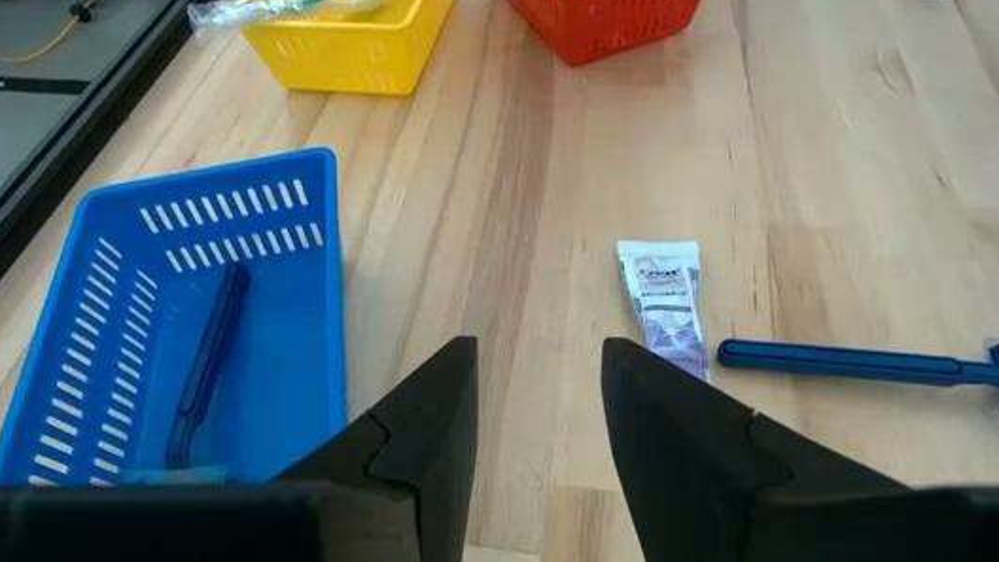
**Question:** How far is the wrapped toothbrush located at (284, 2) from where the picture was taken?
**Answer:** around 14.0 inches

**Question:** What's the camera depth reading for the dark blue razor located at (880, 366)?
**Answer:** around 9.3 inches

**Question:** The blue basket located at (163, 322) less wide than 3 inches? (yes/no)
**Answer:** no

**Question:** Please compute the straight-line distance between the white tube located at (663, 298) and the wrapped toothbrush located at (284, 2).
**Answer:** around 10.7 inches

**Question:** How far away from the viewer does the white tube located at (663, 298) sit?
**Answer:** around 10.2 inches

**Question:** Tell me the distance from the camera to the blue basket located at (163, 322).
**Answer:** around 11.2 inches

